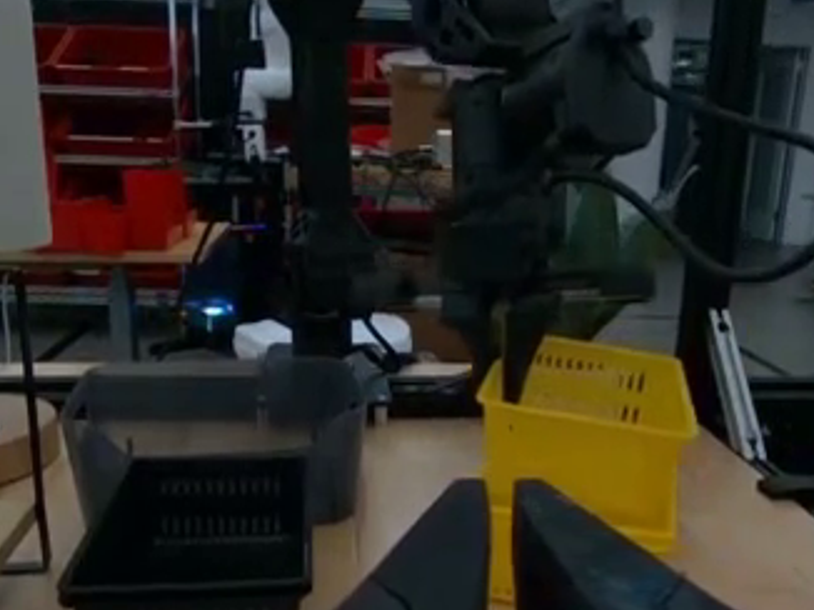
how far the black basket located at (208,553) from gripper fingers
About 0.425 m

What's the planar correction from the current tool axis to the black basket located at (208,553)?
0.153 m left; 0.213 m down

